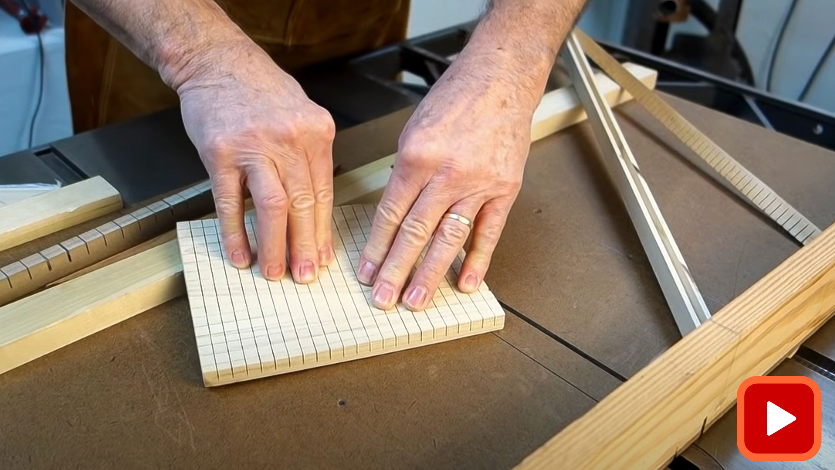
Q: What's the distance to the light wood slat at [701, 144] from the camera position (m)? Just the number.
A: 0.95
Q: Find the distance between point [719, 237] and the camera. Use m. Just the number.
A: 0.85
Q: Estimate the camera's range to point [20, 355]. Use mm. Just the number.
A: 708
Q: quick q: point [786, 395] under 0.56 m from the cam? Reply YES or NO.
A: NO
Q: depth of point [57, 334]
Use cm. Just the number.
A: 72
